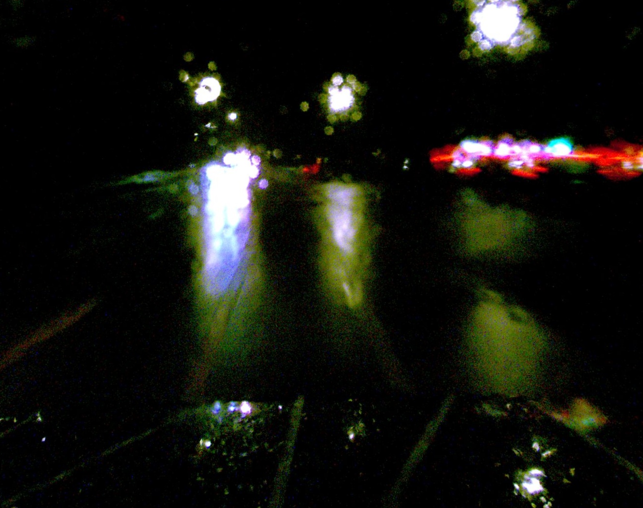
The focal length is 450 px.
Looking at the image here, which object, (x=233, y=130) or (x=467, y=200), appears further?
(x=233, y=130)

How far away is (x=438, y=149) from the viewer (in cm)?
4055

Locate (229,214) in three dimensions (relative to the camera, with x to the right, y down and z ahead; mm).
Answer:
(-3318, -1361, 15529)

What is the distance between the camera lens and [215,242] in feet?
32.9

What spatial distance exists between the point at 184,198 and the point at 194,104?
29161 mm

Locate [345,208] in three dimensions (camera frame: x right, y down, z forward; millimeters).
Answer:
(829, -1743, 17316)

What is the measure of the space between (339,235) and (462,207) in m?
8.18

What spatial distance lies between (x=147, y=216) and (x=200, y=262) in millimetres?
8300

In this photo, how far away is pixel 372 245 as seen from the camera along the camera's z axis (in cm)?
946

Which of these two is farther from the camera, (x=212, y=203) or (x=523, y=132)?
(x=523, y=132)

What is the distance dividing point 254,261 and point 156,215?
8455 mm

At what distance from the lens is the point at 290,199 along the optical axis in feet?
68.5

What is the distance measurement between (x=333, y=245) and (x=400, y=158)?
107 ft

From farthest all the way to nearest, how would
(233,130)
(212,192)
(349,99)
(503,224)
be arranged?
1. (233,130)
2. (349,99)
3. (212,192)
4. (503,224)

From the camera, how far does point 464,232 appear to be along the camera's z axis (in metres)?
11.1

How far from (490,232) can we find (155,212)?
454 inches

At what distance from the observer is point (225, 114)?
6305 cm

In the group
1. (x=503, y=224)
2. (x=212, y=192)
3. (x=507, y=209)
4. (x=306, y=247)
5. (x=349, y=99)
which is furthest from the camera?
(x=349, y=99)

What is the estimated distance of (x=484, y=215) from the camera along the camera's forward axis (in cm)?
1486

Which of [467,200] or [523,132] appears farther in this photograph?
[523,132]

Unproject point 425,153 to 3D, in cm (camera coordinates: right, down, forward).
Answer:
(863, -844, 3718)

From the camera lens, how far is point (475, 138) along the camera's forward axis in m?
30.0

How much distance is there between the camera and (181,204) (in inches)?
757
